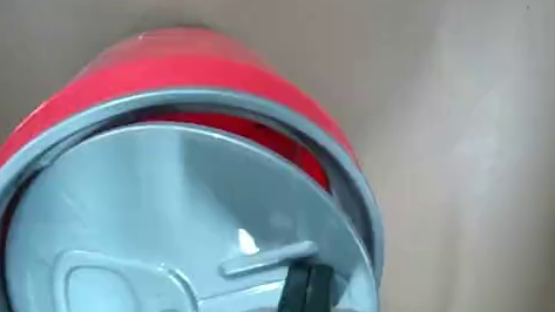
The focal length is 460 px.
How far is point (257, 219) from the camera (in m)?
0.153
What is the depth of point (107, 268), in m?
0.155
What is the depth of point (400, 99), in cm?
42.6
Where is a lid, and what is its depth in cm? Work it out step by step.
Location: (158, 225)
Edges: (6, 264), (342, 213)
Size in pixels = √((342 - 6)² + (264 - 213)²) = 340 px
Real size ≈ 11.6 cm
Depth = focal length × real size / size in pixels = 460 × 11.6 / 340 = 15.7 cm
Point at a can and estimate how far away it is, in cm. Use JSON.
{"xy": [182, 82], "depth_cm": 14.2}
